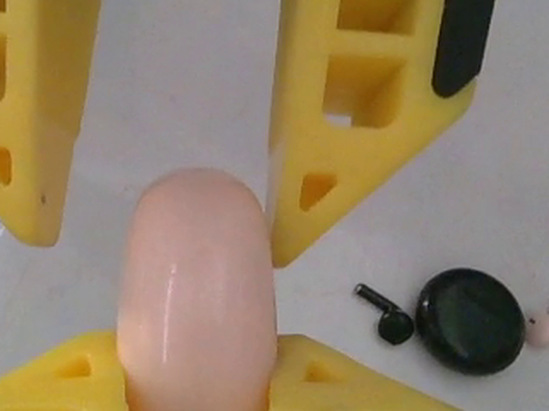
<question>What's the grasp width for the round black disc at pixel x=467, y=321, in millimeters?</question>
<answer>Around 50 millimeters</answer>
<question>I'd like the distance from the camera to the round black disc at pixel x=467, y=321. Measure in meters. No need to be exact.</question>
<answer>Around 0.30 meters</answer>
